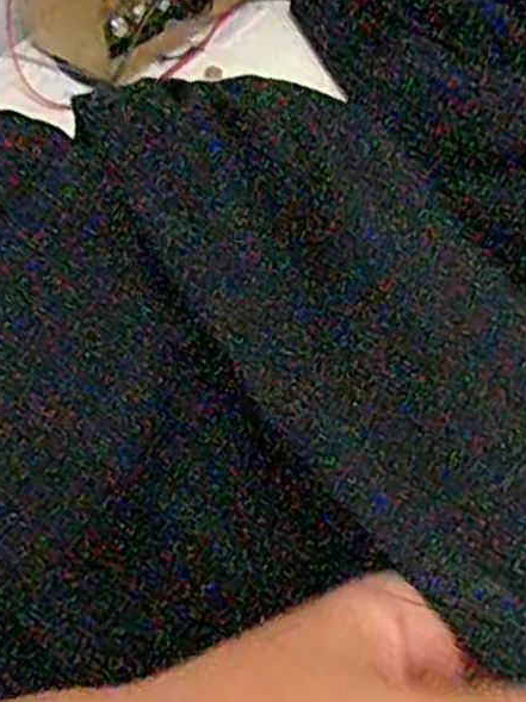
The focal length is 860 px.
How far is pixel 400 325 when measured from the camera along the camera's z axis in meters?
0.408

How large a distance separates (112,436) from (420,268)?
164mm

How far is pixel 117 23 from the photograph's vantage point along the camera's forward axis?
50.8 centimetres

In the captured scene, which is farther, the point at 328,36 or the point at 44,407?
the point at 328,36

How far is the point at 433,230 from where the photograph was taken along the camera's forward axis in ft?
1.361

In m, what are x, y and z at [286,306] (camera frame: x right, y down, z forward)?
(0.011, -0.021, 0.401)

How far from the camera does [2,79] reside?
1.698 feet

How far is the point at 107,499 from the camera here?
37.7 centimetres

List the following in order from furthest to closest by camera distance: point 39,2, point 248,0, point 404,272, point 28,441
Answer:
point 248,0 → point 39,2 → point 404,272 → point 28,441

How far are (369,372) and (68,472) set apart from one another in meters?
0.144

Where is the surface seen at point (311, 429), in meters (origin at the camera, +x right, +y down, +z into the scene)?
(0.023, 0.036, 0.401)

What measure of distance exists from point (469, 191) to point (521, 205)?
0.086 feet

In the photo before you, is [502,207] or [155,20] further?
[155,20]

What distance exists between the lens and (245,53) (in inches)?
21.76

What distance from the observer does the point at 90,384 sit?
37.8 centimetres

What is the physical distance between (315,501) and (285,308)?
0.090 m

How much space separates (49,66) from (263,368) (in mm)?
251

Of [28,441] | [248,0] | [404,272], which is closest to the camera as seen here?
[28,441]

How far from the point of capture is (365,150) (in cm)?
41.5

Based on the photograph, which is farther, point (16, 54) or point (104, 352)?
point (16, 54)

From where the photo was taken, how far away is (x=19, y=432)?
14.49 inches

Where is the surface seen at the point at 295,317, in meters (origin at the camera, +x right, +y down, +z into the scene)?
(0.015, -0.016, 0.402)

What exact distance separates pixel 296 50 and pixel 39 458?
0.323 meters
